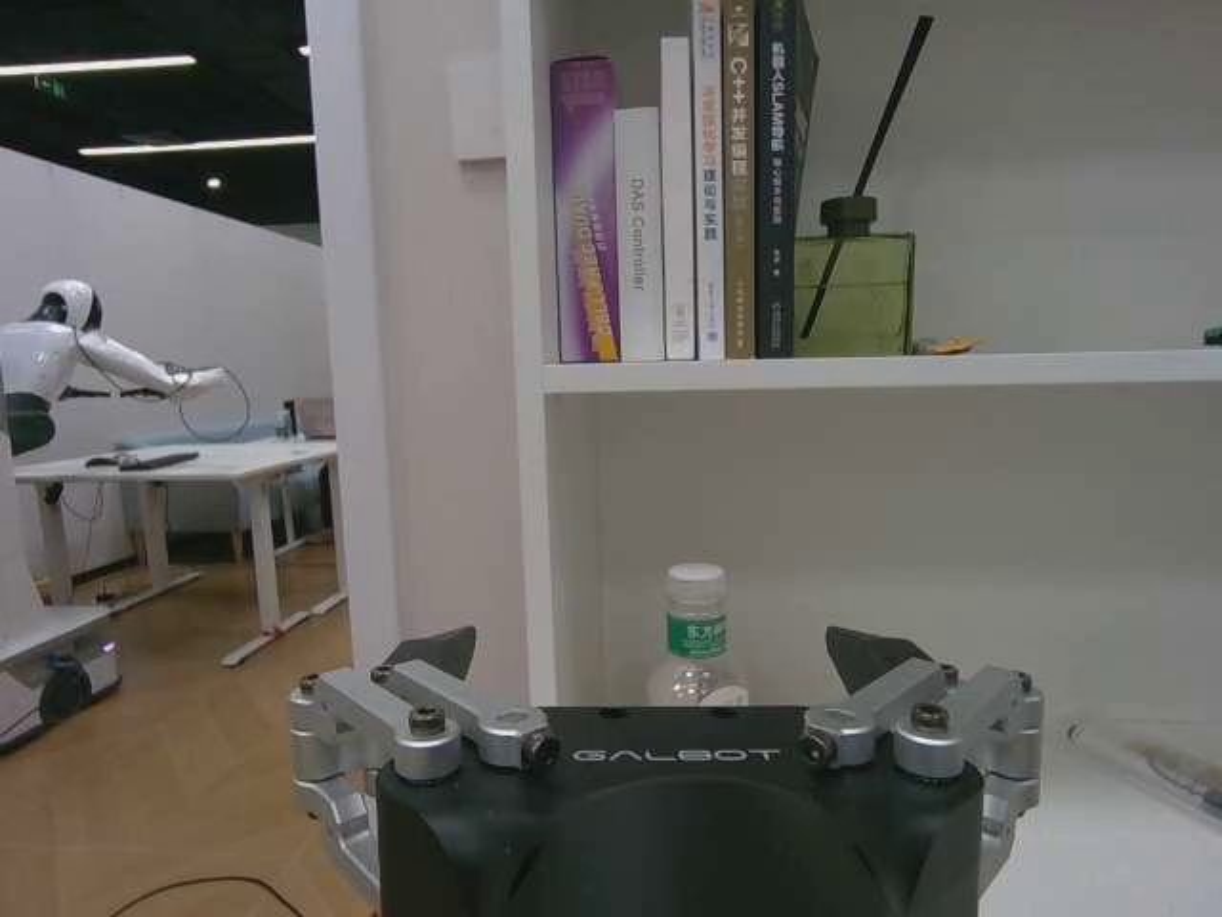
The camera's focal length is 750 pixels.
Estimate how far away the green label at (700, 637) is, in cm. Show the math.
Real span ≈ 3.8 cm
Opposite edges: (669, 637), (724, 637)
Apparent span = 724 − 669 = 55 px
Distance from the camera = focal length × real span ÷ apparent span = 750 × 3.8 ÷ 55 = 51.8 cm
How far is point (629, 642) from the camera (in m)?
0.738
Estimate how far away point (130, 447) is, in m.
3.847
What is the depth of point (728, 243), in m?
0.497
